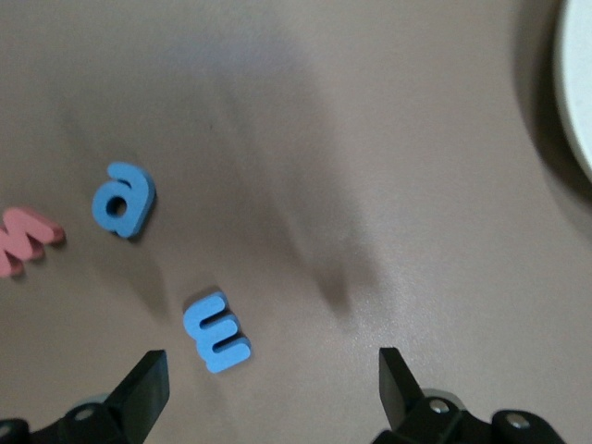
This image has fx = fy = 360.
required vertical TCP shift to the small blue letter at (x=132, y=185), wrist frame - 7.7cm up
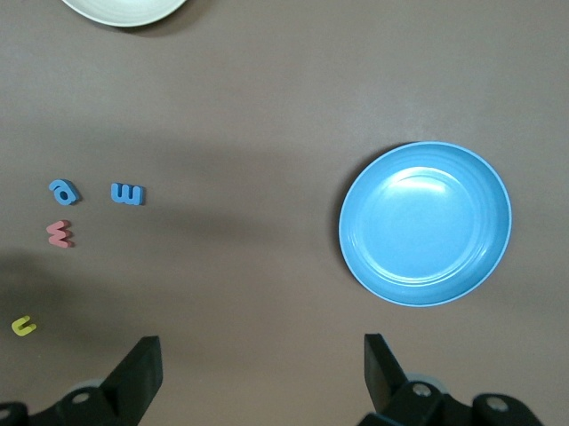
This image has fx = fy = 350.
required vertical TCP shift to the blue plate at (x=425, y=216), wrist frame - 2.8cm up
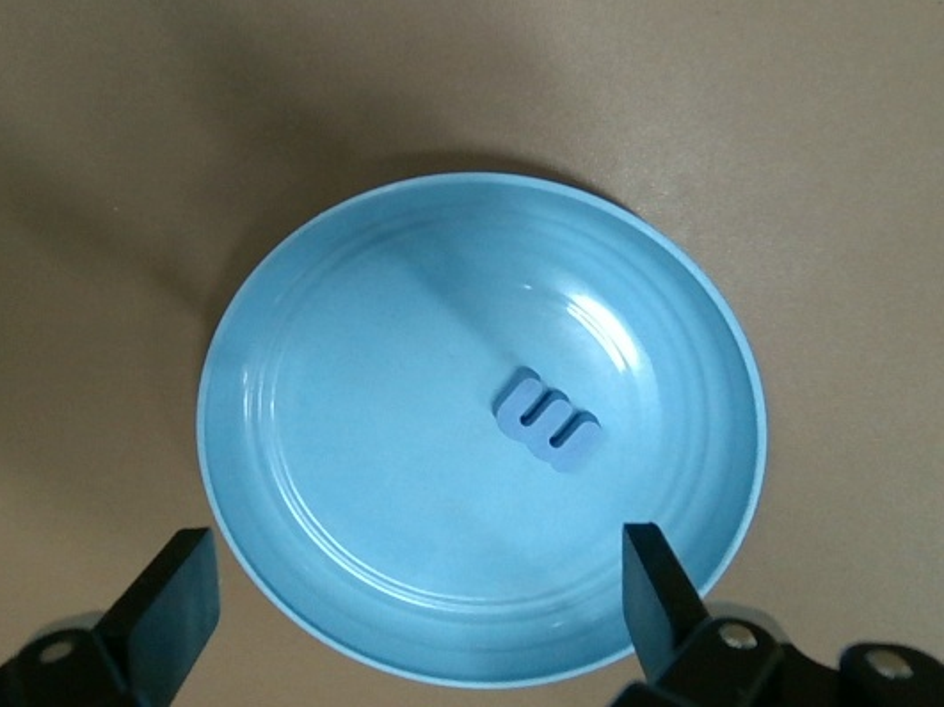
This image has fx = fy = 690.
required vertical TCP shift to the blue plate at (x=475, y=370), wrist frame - 1.8cm up
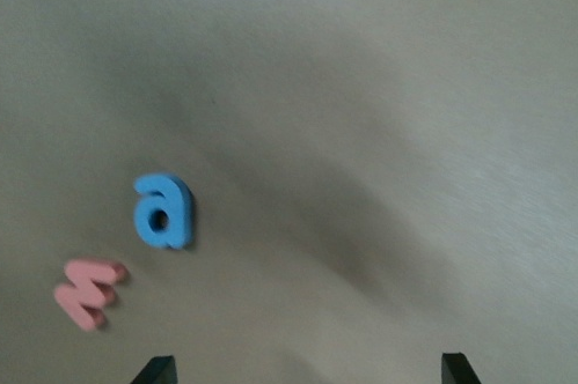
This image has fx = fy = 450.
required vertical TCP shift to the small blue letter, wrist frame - 4.5cm up
